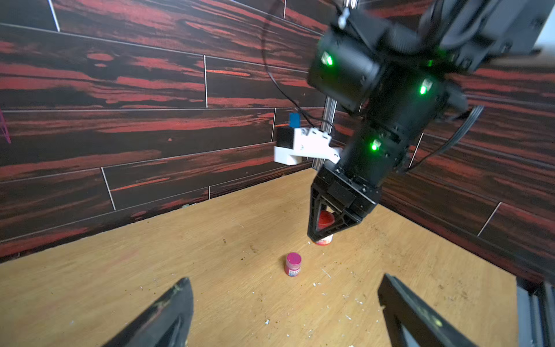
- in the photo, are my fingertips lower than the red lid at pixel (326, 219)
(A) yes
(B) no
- A
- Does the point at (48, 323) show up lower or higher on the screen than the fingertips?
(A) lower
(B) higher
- A
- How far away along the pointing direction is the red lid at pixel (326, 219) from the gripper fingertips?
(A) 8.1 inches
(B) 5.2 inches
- B
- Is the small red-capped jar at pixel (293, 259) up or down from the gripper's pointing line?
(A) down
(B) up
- A
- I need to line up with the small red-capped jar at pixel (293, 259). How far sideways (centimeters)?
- Right: 2.0 centimeters
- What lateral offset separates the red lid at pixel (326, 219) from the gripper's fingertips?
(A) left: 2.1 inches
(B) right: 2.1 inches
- B
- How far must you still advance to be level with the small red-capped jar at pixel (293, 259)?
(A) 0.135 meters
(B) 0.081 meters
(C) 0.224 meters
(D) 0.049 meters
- C
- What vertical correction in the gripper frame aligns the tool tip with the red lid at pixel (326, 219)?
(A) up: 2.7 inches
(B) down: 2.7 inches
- B
